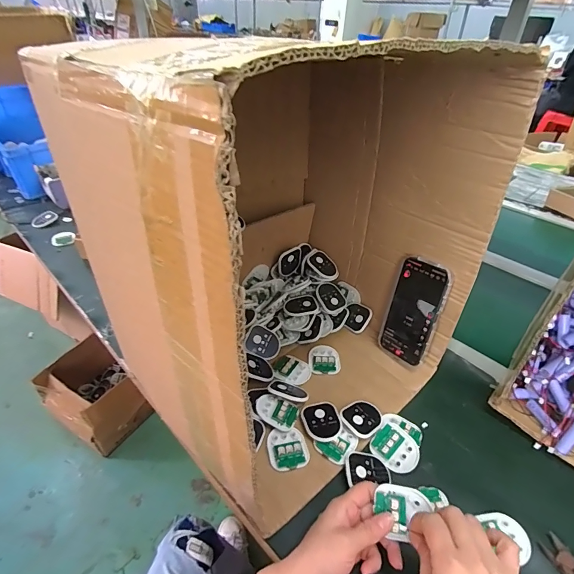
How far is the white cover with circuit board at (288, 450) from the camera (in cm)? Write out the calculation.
Edge pixels: (288, 429), (288, 471)
Real size: about 5.4 cm
Size in the image = 471 - 429 = 42 px
Focal length: about 360 px
Depth = focal length * real size / size in the image = 360 * 5.4 / 42 = 46.3 cm
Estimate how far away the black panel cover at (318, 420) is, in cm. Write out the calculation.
Edge pixels: (301, 422), (341, 422)
Real size: about 5.4 cm
Size in the image = 341 - 301 = 40 px
Depth = focal length * real size / size in the image = 360 * 5.4 / 40 = 48.6 cm
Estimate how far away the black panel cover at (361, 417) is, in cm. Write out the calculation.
Edge pixels: (346, 406), (374, 433)
Real size: about 5.5 cm
Size in the image = sqrt((374 - 346)^2 + (433 - 406)^2) = 39 px
Depth = focal length * real size / size in the image = 360 * 5.5 / 39 = 50.8 cm
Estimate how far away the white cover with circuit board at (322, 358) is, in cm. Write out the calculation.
Edge pixels: (308, 360), (340, 360)
Real size: about 5.2 cm
Size in the image = 340 - 308 = 32 px
Depth = focal length * real size / size in the image = 360 * 5.2 / 32 = 58.5 cm
